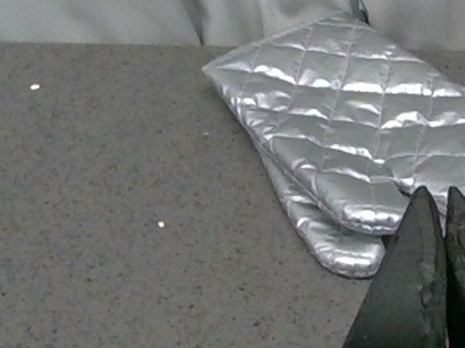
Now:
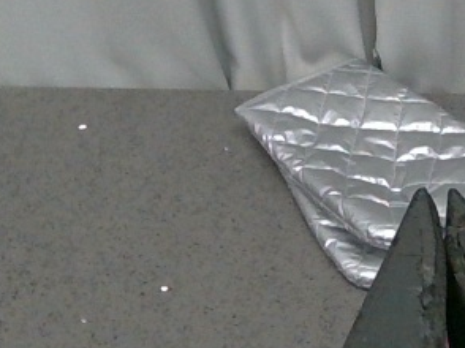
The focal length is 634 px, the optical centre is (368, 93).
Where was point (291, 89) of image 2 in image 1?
[266, 45]
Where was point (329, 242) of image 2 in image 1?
[302, 221]
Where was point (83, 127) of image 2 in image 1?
[35, 87]
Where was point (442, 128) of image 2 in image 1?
[433, 91]
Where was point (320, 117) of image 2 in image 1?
[297, 78]
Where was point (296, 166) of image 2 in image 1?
[267, 134]
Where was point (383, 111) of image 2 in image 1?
[368, 71]
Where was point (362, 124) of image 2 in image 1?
[344, 85]
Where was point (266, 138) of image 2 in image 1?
[235, 101]
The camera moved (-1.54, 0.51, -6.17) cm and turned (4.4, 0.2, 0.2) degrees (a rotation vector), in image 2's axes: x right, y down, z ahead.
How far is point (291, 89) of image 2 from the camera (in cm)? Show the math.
Same point in image 1: (266, 45)
Lens distortion: small
Without the rotation = (266, 45) rotated by (-4.4, -0.2, -0.2) degrees = (264, 94)
Disparity in x = 264 - 291 = -27 px
Pixels from centre = 264 - 368 = -104 px
Depth = (focal length * move right - pixels from centre * move ahead) / disparity = (634 * (-1.54) - (-104) * (-6.17)) / (-27) = (-976.36 - 641.68) / (-27) = -1618.04 / (-27) = 59.9 cm
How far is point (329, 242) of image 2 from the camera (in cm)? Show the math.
Same point in image 1: (302, 221)
Lens distortion: small
Without the rotation = (302, 221) rotated by (-4.4, -0.2, -0.2) degrees = (299, 273)
Disparity in y = 273 - 242 = 31 px
Pixels from centre = 273 - 93 = 180 px
Depth = (focal length * move down - pixels from centre * move ahead) / disparity = (634 * 0.51 - 180 * (-6.17)) / 31 = (323.34 - (-1110.6)) / 31 = 1433.94 / 31 = 46.3 cm
